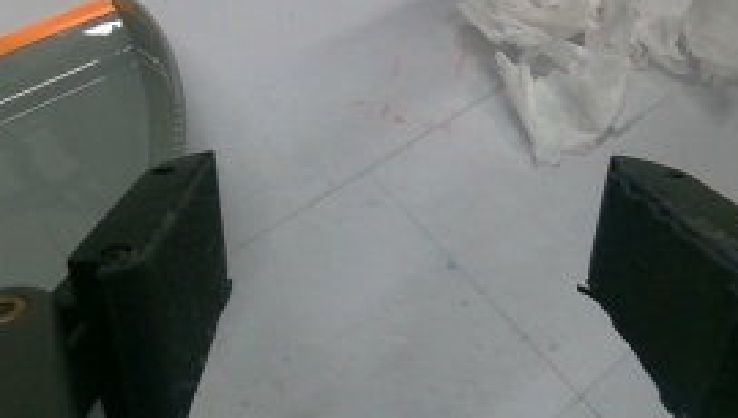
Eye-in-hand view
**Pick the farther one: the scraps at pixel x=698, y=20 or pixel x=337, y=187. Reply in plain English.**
Of the scraps at pixel x=698, y=20 and pixel x=337, y=187, the camera is farther from the scraps at pixel x=698, y=20.

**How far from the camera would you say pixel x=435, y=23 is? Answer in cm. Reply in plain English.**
Measured from the camera, pixel x=435, y=23 is 23.0cm away.

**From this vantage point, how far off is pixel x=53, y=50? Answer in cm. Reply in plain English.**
Measured from the camera, pixel x=53, y=50 is 21.3cm away.

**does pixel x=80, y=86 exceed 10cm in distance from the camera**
yep

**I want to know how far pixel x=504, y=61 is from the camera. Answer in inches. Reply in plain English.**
From the lens, pixel x=504, y=61 is about 8.5in away.

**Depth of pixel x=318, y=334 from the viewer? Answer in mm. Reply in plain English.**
Pixel x=318, y=334 lies at roughly 162mm from the camera.

